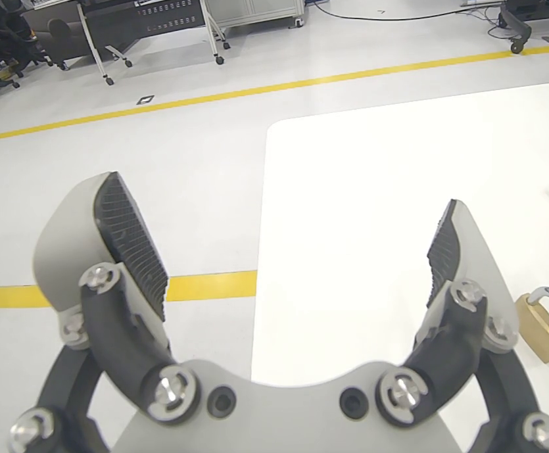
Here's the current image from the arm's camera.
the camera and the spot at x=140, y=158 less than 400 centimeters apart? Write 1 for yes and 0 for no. 1
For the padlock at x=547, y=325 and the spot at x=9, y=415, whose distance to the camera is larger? The spot at x=9, y=415
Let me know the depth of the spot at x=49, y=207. 179 centimeters
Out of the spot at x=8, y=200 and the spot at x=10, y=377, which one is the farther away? The spot at x=8, y=200
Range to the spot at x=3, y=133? 260 centimeters
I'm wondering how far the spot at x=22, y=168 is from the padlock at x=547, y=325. 274 centimeters
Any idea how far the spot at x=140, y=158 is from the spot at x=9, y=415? 131 centimeters
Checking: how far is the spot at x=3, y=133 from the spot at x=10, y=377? 237 centimeters
